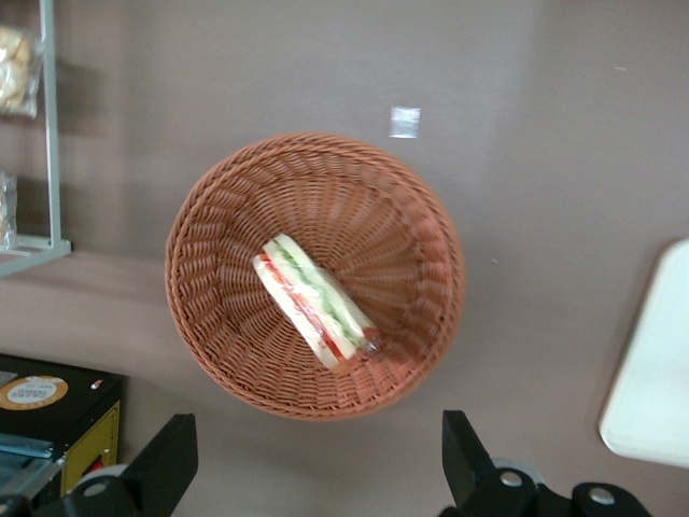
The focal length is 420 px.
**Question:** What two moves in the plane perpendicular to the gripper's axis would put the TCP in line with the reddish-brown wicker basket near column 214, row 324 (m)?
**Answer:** left by 0.131, down by 0.061

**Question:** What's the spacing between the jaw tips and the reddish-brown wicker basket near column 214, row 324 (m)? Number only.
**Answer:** 0.320

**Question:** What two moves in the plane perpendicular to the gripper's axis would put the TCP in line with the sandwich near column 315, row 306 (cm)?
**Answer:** left by 1.5, down by 2.0

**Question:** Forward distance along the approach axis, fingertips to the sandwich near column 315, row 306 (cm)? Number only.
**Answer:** 21.2

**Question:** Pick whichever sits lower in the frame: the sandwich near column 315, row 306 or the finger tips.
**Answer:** the finger tips

